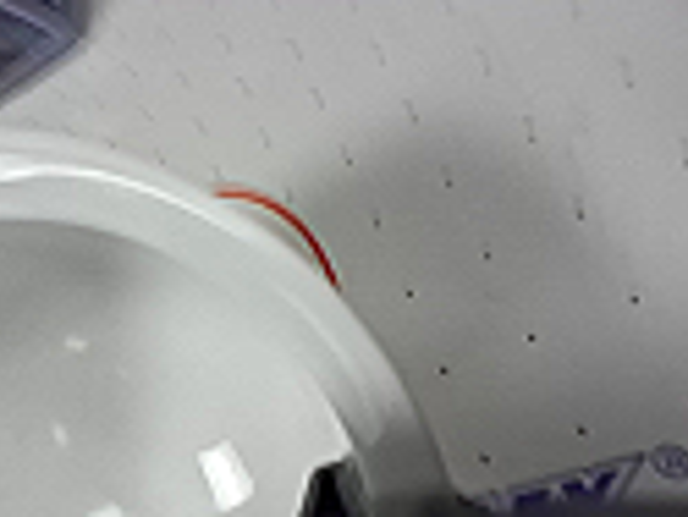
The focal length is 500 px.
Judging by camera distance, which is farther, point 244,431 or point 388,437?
point 244,431

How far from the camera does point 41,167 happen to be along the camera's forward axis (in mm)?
86

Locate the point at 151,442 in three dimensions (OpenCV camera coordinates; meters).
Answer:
(-0.059, 0.057, 0.148)

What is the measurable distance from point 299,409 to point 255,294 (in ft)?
0.183

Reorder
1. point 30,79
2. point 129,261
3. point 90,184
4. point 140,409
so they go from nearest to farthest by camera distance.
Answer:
1. point 90,184
2. point 129,261
3. point 140,409
4. point 30,79

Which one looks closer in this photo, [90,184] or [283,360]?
[90,184]

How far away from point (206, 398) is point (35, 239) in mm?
64

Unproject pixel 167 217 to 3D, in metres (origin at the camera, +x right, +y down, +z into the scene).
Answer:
(-0.031, -0.007, 0.086)

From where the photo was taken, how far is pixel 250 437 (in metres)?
0.141

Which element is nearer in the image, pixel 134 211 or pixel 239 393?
pixel 134 211

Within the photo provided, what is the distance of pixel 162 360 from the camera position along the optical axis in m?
0.143

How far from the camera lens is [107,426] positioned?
0.147 metres

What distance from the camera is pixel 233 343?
0.136m

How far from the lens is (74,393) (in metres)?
0.145

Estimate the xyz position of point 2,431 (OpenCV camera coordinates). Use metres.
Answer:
(-0.103, 0.052, 0.141)

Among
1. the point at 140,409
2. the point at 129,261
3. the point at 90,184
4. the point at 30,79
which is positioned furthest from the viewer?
the point at 30,79

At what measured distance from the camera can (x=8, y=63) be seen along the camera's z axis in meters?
0.253

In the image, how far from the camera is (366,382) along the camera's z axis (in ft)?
0.298

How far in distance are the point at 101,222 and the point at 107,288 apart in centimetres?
5.1

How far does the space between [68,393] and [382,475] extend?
4.13 inches

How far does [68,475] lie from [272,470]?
6.5 cm

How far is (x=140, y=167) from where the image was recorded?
0.286 ft
